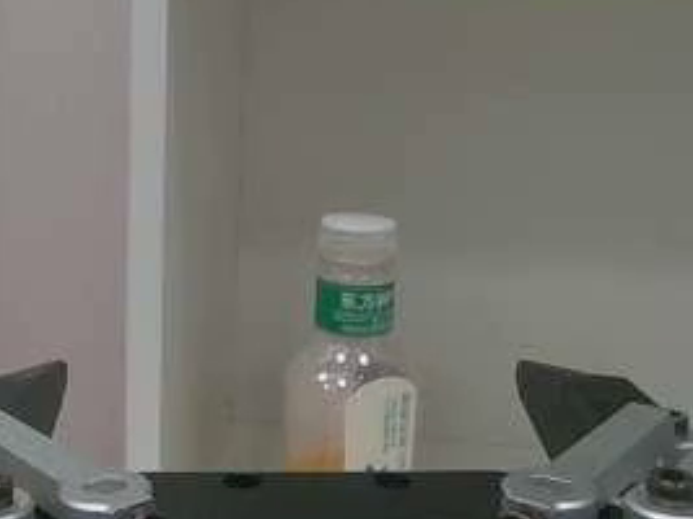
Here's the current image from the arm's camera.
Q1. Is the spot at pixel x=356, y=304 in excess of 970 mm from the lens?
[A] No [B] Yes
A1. [A] No

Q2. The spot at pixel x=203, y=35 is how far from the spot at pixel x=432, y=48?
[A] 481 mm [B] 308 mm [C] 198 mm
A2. [C] 198 mm

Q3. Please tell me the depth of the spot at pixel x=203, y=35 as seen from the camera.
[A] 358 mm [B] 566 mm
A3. [B] 566 mm

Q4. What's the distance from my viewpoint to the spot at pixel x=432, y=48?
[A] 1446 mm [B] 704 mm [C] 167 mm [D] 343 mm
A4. [B] 704 mm

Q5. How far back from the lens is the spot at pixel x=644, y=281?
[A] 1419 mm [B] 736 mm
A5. [B] 736 mm

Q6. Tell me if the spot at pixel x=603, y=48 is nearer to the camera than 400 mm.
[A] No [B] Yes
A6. [A] No

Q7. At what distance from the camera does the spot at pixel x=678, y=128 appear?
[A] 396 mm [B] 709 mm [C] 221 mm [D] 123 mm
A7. [B] 709 mm

